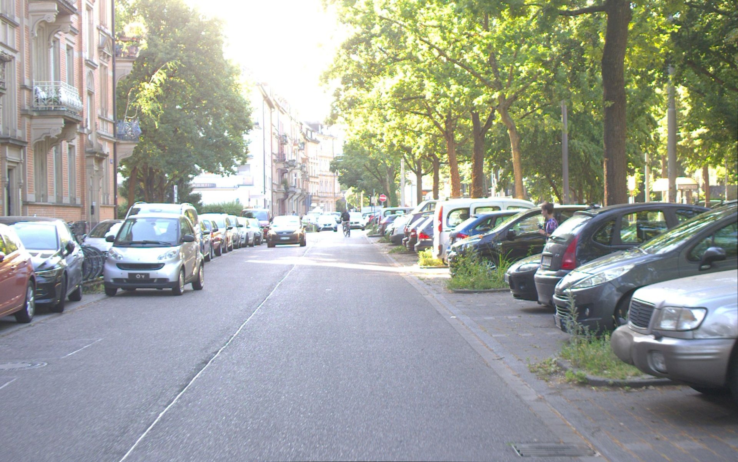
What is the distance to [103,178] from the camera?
5099cm

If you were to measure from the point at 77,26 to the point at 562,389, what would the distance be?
118 ft

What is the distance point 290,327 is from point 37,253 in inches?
159

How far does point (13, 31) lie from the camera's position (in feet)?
128

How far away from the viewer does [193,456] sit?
8.30 metres

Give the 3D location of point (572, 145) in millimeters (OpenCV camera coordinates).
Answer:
(9916, -3880, 63466)

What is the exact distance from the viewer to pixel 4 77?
112 feet

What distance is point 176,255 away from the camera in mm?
24814

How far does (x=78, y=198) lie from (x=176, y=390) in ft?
122

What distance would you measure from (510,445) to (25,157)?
33.2m

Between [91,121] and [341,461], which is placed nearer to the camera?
[341,461]

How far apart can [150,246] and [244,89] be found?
55335 mm

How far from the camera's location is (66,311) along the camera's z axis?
2072 centimetres

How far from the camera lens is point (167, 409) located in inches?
403

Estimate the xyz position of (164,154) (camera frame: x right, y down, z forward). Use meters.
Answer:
(-10.45, -3.70, 68.04)

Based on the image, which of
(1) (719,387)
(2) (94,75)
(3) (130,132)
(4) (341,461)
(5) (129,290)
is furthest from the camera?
(3) (130,132)

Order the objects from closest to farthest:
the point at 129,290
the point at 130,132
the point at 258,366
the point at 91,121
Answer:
the point at 258,366
the point at 129,290
the point at 91,121
the point at 130,132

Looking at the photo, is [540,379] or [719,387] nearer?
[719,387]

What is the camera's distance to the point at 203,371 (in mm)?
12716

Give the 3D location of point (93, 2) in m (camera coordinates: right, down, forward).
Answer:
(-10.46, -8.50, 50.45)

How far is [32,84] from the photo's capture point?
41.1 meters

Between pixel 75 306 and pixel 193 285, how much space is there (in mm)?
4139

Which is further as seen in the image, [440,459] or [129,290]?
[129,290]
